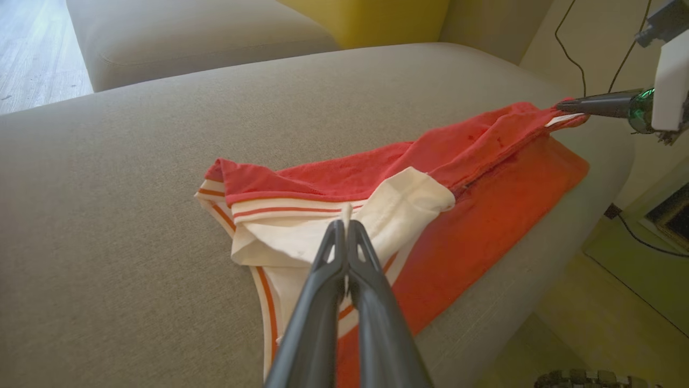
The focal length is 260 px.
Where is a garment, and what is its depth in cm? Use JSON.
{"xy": [472, 167], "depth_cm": 25.9}
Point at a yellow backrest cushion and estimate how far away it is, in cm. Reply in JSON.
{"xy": [364, 23], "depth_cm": 69.9}
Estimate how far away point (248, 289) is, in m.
0.18
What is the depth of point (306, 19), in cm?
74.1
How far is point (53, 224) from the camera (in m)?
0.18
